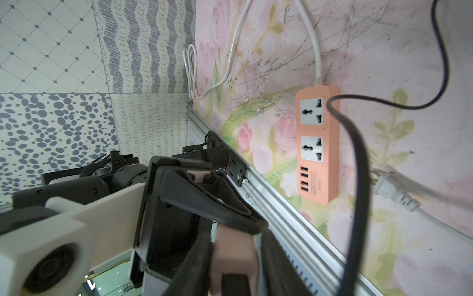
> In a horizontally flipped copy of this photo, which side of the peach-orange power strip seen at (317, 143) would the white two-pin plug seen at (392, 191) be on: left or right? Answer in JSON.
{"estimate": "left"}
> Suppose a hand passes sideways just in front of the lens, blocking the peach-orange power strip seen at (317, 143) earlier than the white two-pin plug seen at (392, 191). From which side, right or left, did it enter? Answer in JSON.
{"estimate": "left"}
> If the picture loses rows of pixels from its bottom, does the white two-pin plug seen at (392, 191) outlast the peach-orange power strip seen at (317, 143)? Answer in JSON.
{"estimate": "no"}
